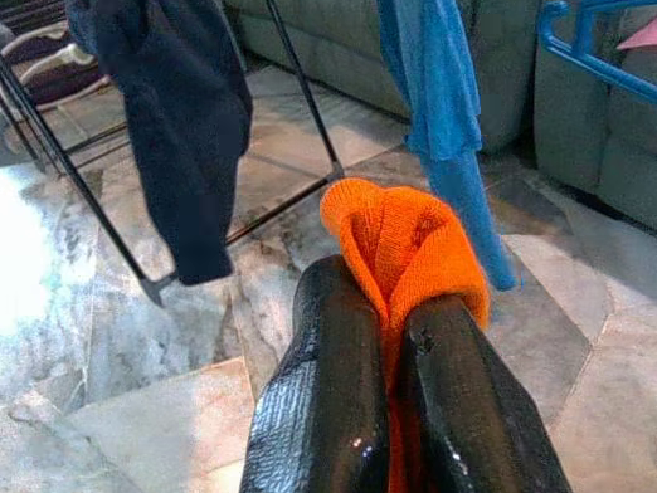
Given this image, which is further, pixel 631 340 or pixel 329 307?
pixel 631 340

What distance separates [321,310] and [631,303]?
100.8cm

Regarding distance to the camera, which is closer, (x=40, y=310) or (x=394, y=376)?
(x=394, y=376)

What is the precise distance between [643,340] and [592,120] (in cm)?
42.1

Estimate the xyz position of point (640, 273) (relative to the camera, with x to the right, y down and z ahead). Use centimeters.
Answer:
(60.0, 5.2, 95.2)

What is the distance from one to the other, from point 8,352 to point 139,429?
35.5cm

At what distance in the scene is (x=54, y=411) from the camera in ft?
2.89

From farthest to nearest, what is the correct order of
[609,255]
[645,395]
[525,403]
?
1. [609,255]
2. [645,395]
3. [525,403]

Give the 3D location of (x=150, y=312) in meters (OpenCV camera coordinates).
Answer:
(-0.357, 0.132, 1.017)

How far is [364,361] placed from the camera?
0.214 ft

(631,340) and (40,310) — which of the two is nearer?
(631,340)

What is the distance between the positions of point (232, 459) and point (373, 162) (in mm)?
803

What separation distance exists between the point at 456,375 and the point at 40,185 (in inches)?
61.55

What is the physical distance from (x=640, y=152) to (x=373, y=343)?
1.03m

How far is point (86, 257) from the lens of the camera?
1.16m

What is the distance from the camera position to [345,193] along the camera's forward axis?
0.281 ft

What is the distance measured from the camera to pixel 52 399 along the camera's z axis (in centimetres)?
89.7

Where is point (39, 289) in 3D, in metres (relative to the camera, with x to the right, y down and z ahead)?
(-0.623, 0.094, 1.099)

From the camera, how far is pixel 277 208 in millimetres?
1156

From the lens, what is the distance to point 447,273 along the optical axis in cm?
7.8

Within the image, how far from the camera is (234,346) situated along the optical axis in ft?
3.07

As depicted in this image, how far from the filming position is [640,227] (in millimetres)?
1036

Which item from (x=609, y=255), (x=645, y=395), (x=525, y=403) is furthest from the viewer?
(x=609, y=255)
